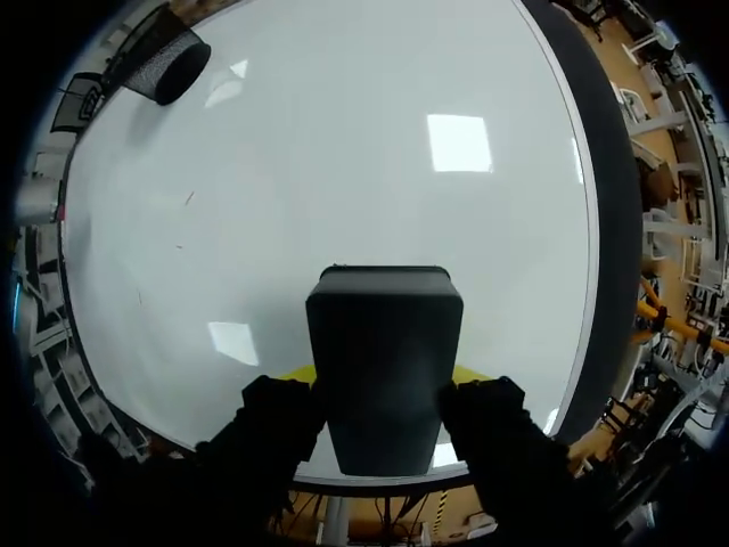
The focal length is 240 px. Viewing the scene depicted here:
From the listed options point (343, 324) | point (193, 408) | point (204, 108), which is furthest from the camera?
point (193, 408)

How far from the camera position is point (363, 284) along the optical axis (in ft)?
0.256

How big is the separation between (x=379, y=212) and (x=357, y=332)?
0.298ft

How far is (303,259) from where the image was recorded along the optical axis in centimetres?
15.0

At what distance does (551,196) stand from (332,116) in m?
0.170

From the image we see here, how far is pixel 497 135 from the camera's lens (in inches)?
5.31

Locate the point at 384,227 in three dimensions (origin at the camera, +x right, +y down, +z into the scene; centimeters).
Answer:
(0.3, -2.9, 14.7)

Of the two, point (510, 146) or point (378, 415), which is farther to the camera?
point (510, 146)

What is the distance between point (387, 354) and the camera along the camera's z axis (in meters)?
0.076

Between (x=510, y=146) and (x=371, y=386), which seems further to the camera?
(x=510, y=146)

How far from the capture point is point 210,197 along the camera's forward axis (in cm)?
14.2

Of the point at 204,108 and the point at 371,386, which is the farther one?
the point at 204,108

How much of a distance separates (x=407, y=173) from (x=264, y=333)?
0.149 m

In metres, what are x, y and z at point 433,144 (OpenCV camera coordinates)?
(0.036, -0.084, 0.137)

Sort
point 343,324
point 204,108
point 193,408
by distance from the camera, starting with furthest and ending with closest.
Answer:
point 193,408
point 204,108
point 343,324

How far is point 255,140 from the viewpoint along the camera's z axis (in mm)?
136

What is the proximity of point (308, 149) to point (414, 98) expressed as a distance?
0.081 meters

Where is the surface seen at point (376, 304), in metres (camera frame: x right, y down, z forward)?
(-0.001, 0.009, 0.073)

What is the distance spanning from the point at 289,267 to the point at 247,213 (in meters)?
0.050

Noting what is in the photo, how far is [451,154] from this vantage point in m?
0.138

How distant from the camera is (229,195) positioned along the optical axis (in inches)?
5.61

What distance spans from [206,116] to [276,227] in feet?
0.423

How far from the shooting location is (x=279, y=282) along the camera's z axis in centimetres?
15.3
